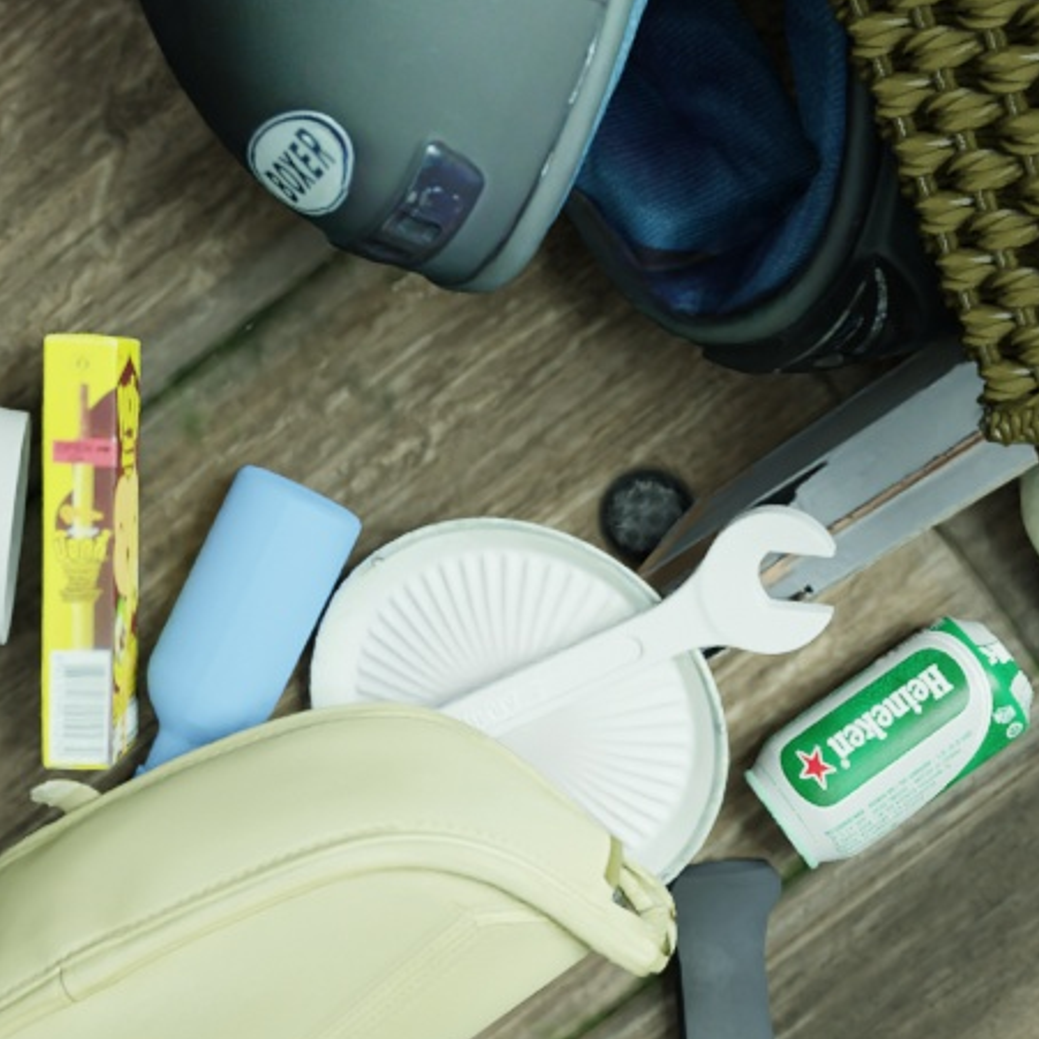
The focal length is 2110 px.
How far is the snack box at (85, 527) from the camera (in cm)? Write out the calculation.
Opposite edges: (90, 333), (90, 771)
Real span ~ 15.5 cm
Span in the image = 771 - 333 = 438 px
Distance = focal length * real span / span in the image = 2110 * 15.5 / 438 = 74.7 cm
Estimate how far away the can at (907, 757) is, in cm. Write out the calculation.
Opposite edges: (776, 822), (1009, 651)
Real span ~ 10.5 cm
Span in the image = sqrt((1009 - 776)**2 + (822 - 651)**2) = 289 px
Distance = focal length * real span / span in the image = 2110 * 10.5 / 289 = 76.7 cm
